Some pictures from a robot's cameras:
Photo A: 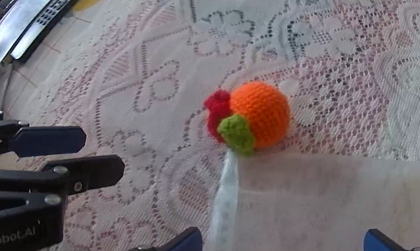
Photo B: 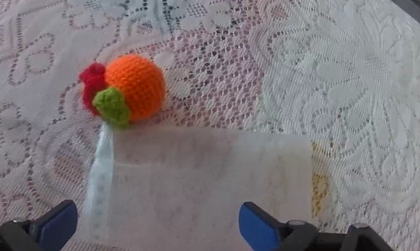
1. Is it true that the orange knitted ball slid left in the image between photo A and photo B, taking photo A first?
Yes
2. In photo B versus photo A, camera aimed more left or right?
Right
